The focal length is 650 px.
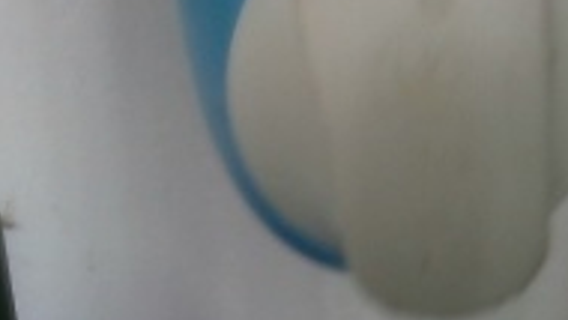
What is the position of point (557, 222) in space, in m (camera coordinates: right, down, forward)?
(0.116, 0.027, 0.277)

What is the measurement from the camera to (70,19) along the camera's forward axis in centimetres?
26.9

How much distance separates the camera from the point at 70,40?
0.271 meters

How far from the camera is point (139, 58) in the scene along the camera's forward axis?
27.1 centimetres

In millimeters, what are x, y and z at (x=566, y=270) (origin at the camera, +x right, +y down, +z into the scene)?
(123, 48, 282)

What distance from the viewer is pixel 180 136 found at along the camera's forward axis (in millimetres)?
277

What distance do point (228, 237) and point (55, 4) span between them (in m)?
0.121

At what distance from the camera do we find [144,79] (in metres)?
0.273

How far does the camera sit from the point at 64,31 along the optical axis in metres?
0.270

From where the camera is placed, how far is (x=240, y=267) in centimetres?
29.0

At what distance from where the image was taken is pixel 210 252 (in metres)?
0.289

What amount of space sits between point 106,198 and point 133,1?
0.085 metres

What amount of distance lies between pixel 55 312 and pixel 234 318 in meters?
0.086

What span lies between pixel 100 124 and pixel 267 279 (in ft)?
0.329

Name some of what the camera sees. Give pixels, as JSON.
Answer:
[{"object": "white cap", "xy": [426, 82]}]
